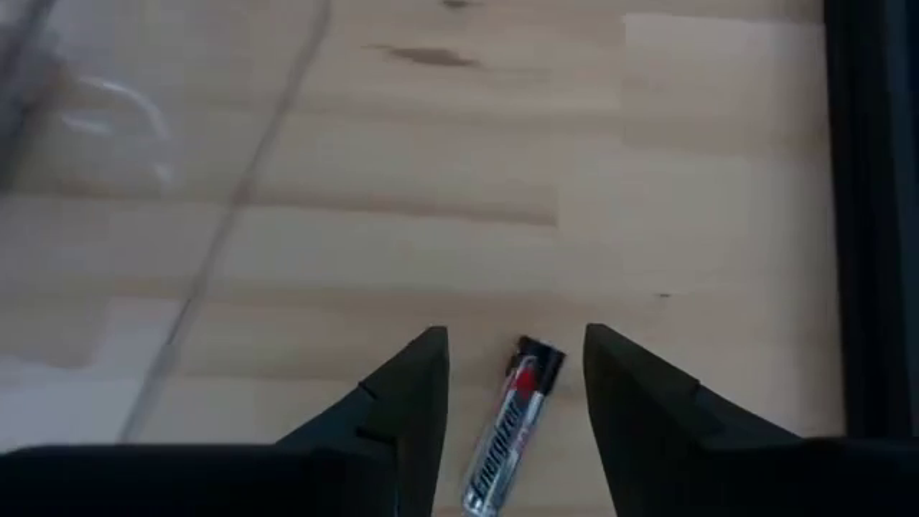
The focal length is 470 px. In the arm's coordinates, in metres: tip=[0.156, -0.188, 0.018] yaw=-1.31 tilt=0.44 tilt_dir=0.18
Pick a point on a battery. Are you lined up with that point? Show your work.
Battery: at (534, 366)
Going straight down, the gripper lands at: (494, 331)
Error right in the image ≈ 0.011 m
Error up in the image ≈ -0.010 m
Image right, in the arm's axes = (cos(yaw), sin(yaw)) = (cos(-1.31), sin(-1.31)) = (0.258, -0.966)
Image up, in the arm's axes = (-sin(yaw), cos(yaw)) = (0.966, 0.258)
Move = error right × image right + error up × image up = 0.011 × (0.258, -0.966) + (-0.010) × (0.966, 0.258) = (-0.007, -0.013) m
New position = tip + move = (0.156, -0.188) + (-0.007, -0.013) = (0.149, -0.201) m
Distance to move = √((-0.007)² + (-0.013)²) = 0.015 m
Lined up (within 0.02 m)? 0.015 < 0.02, so yes
